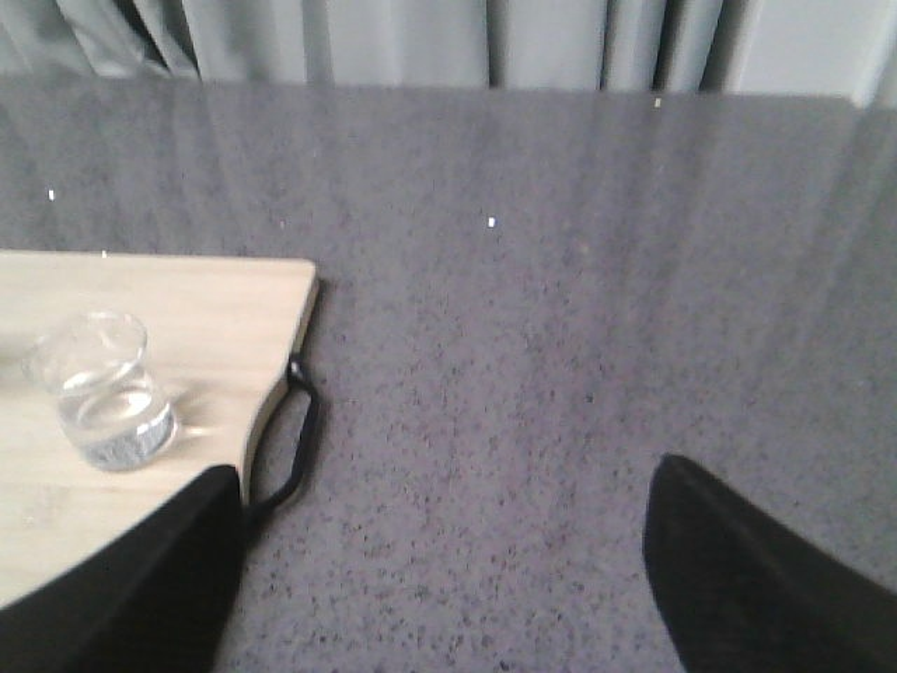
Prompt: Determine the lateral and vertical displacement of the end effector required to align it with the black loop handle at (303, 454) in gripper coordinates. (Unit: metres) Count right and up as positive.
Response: (-0.071, -0.106)

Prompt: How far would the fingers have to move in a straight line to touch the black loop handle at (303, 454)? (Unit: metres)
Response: 0.230

